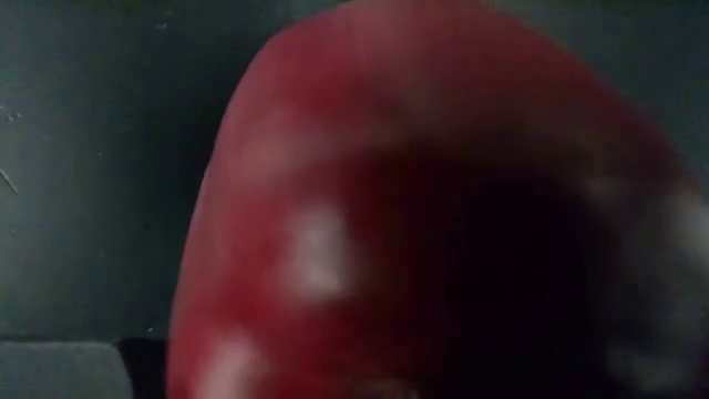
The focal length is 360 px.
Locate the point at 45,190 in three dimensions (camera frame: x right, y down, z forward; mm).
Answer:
(-69, -3, 79)

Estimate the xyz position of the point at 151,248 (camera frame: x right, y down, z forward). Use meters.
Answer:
(-0.051, 0.011, 0.089)

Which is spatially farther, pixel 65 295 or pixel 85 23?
pixel 65 295

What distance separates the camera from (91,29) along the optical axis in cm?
6.6

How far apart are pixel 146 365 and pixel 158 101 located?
0.055 metres

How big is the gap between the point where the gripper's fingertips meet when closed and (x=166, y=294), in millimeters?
63

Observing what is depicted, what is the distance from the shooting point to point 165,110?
0.243 feet

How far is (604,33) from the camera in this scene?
0.079m

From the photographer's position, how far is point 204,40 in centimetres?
6.9

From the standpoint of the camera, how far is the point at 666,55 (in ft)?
0.273

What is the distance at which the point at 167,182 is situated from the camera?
0.081 meters

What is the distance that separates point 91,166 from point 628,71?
12.5cm

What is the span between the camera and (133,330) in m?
0.100

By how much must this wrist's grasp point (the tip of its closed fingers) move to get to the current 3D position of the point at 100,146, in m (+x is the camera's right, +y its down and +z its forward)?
(-0.065, -0.031, -0.034)

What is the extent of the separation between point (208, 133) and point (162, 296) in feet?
0.160

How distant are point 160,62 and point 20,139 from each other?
34 millimetres

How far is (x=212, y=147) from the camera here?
0.259 feet

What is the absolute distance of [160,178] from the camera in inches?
3.18

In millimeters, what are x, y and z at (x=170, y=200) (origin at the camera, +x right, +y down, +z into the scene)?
(-44, -1, 83)

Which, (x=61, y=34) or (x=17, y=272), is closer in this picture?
(x=61, y=34)

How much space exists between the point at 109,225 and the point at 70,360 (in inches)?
2.34

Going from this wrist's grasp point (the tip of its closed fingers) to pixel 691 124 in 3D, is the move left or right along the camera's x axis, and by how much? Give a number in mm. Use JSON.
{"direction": "right", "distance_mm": 77}
